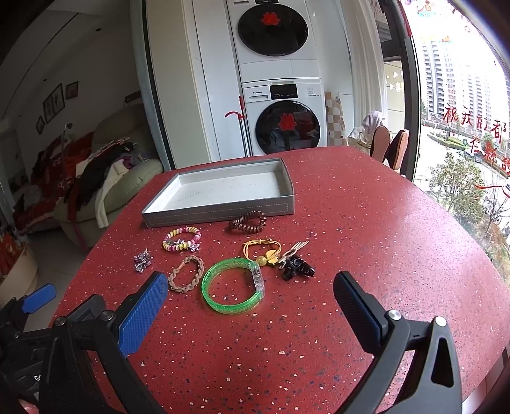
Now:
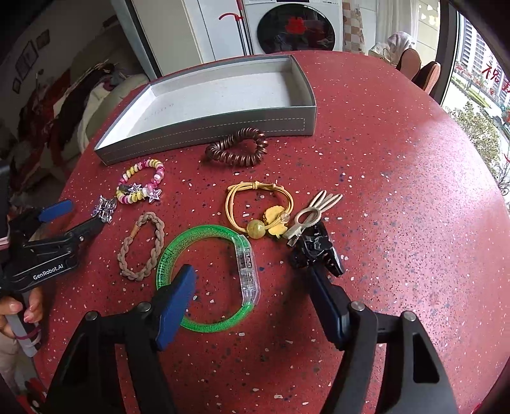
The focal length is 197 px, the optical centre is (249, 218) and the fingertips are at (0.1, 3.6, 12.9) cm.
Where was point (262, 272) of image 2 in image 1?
[265, 282]
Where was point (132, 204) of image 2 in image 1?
[178, 251]
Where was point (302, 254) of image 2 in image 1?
[289, 270]
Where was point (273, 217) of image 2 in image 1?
[270, 254]
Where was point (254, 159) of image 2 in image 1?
[258, 228]
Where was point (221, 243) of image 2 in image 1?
[241, 270]
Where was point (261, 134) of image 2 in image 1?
[262, 213]
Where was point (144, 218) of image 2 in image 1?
[189, 259]
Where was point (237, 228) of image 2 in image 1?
[250, 260]
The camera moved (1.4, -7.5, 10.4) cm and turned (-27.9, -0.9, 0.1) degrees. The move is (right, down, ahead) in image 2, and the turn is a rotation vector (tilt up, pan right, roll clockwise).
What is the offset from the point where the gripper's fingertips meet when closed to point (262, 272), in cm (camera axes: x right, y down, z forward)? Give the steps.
Same point in image 1: (265, 282)
Lens distortion: small
Without the rotation = (265, 282) rotated by (27.9, 0.9, -0.1) degrees = (268, 184)
Parallax in y = 184 - 272 = -88 px
Pixels from centre = 184 - 218 = -34 px
Depth = (focal length * move down - pixels from centre * move ahead) / parallax = (197 * (-7.5) - (-34) * 10.4) / (-88) = (-1477.5 - (-353.6)) / (-88) = -1123.9 / (-88) = 12.8 cm
Right of the camera = (x - centre x) * depth / focal length = (262 - 249) * 12.8 / 197 = 0.8 cm
Down from the camera = (y - centre y) * depth / focal length = (272 - 218) * 12.8 / 197 = 3.5 cm
From the fingertips = (right, down, depth) - fingertips = (0.8, 3.5, 12.8) - (0.1, 3.6, 12.9) = (0.7, -0.1, -0.1) cm
If I closed now, would that point be between the fingertips? yes
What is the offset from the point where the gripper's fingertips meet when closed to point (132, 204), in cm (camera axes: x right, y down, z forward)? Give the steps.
Same point in image 1: (178, 251)
Lens distortion: too large to triangulate
Depth by eye ≈ 18.4 cm
Right of the camera ≈ -12.7 cm
Down from the camera ≈ -1.5 cm
From the fingertips = (right, down, depth) - fingertips = (-12.7, -1.5, 18.4) - (0.1, 3.6, 12.9) = (-12.8, -5.1, 5.5) cm
If I closed now, would that point be between the fingertips? no
